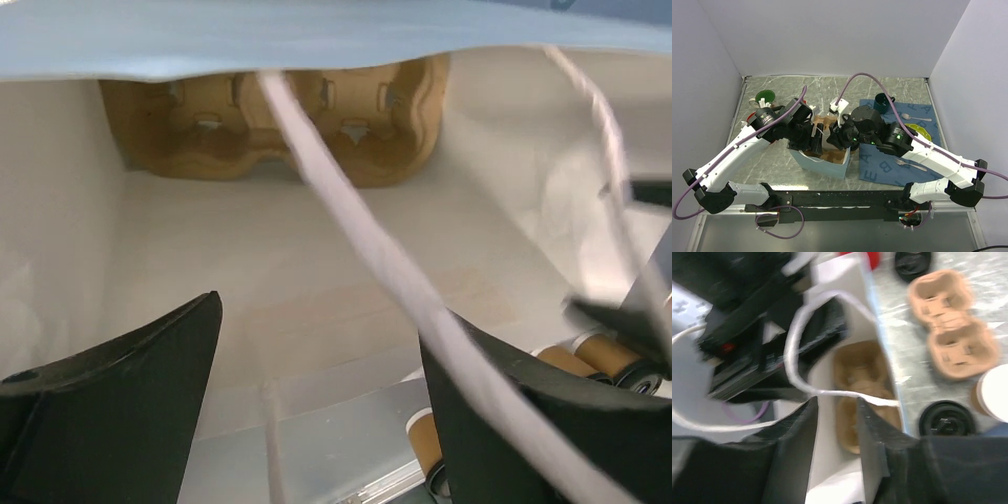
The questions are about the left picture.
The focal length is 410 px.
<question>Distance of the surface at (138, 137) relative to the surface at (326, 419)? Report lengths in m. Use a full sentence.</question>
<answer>distance from the surface at (326, 419) to the surface at (138, 137) is roughly 0.43 m</answer>
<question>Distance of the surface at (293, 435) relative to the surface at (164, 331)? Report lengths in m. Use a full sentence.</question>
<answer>distance from the surface at (164, 331) to the surface at (293, 435) is roughly 0.50 m</answer>
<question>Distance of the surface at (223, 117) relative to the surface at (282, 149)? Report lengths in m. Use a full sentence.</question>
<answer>distance from the surface at (282, 149) to the surface at (223, 117) is roughly 0.05 m</answer>
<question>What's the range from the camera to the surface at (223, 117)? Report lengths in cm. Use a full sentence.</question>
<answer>The surface at (223, 117) is at a depth of 29 cm.</answer>
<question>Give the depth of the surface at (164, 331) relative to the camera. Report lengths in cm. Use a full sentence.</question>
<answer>The z-distance from the camera to the surface at (164, 331) is 10 cm.</answer>
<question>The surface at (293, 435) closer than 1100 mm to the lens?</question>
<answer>Yes.</answer>
